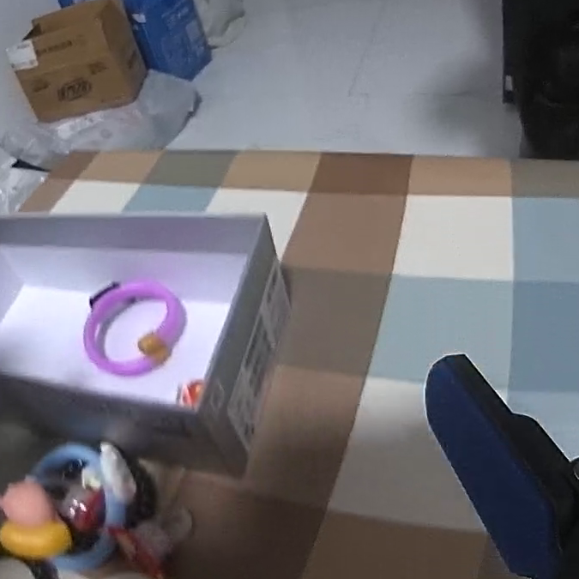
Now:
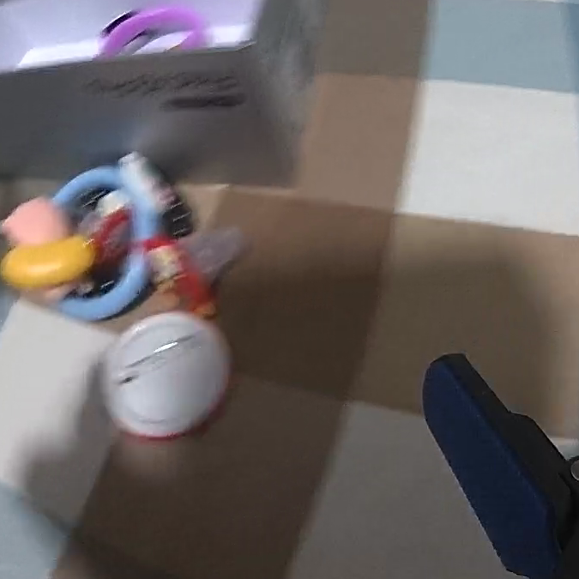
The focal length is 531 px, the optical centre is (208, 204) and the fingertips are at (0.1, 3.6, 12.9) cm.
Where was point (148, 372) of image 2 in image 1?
out of view
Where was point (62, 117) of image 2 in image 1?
[46, 401]
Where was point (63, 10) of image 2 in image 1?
[55, 264]
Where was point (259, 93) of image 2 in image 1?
[212, 435]
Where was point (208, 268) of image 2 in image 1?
[163, 549]
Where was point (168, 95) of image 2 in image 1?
[138, 420]
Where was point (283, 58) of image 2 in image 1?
[240, 382]
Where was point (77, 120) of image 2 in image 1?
[59, 405]
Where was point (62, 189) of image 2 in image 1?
[45, 455]
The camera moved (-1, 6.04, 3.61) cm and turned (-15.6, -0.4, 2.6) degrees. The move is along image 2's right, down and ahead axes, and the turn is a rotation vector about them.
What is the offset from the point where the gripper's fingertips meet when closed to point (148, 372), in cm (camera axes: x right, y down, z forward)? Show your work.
Match in image 1: out of view, so can't triangulate
Depth by eye: about 15.5 cm
Right of the camera: about -1.8 cm
Down from the camera: about 5.1 cm
Offset = (right, down, depth) - fingertips = (-1.8, 5.1, 15.5) - (0.1, 3.6, 12.9) = (-1.9, 1.5, 2.6) cm
Would closing now pinch that exact spot? no
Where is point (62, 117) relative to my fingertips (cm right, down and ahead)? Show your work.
Match in image 1: (46, 401)
Lens distortion: too large to triangulate
Depth by eye: about 18.1 cm
Right of the camera: about -5.2 cm
Down from the camera: about -3.1 cm
Offset = (right, down, depth) - fingertips = (-5.2, -3.1, 18.1) - (0.1, 3.6, 12.9) = (-5.3, -6.7, 5.2) cm
Would closing now pinch that exact spot? no
